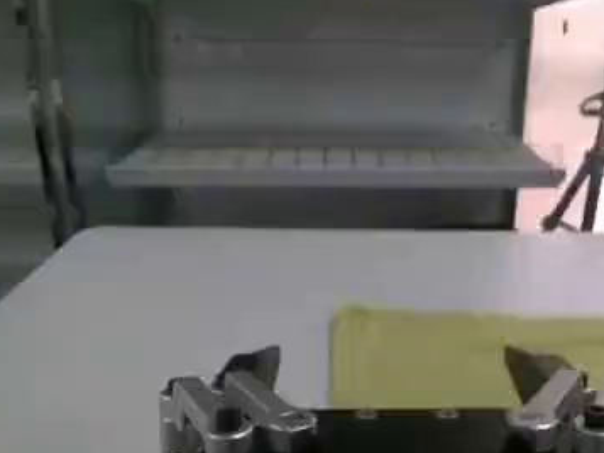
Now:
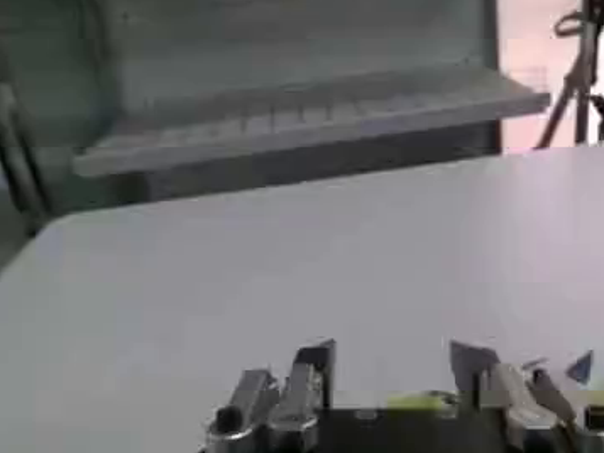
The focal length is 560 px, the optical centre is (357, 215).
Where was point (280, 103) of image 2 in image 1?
[308, 141]
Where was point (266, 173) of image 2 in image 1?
[285, 204]
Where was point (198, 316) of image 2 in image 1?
[201, 342]
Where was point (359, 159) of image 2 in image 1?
[376, 204]
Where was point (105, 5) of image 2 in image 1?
[160, 27]
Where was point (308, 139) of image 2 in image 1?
[329, 180]
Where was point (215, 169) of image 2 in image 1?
[237, 193]
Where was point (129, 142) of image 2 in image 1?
[161, 158]
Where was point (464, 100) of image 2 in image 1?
[483, 164]
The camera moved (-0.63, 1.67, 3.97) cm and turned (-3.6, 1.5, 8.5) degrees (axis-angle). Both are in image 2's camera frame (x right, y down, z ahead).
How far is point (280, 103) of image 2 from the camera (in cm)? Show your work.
Same point in image 1: (308, 141)
Lens distortion: small
Without the rotation = (308, 141) rotated by (3.6, -1.5, -8.5) degrees = (280, 114)
Shift in y = 114 - 103 = 11 px
Pixels from centre = 114 - 215 = -101 px
Depth = (focal length × move down - pixels from centre × move ahead) / shift = (560 × 1.67 - (-101) × 3.97) / 11 = (935.2 - (-400.97)) / 11 = 1336.17 / 11 = 121.5 cm
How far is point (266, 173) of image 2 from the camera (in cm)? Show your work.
Same point in image 1: (285, 204)
Lens distortion: small
Without the rotation = (285, 204) rotated by (3.6, -1.5, -8.5) degrees = (266, 181)
Shift in y = 181 - 173 = 8 px, too small to triangulate
Depth ≈ 136.3 cm
